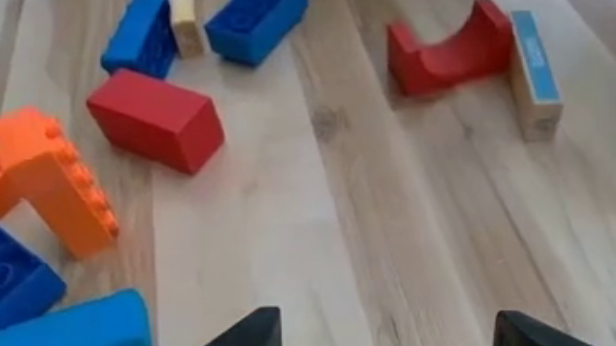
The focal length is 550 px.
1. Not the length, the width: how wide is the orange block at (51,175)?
Approx. 26 mm.
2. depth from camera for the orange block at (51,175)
Approx. 218 mm.
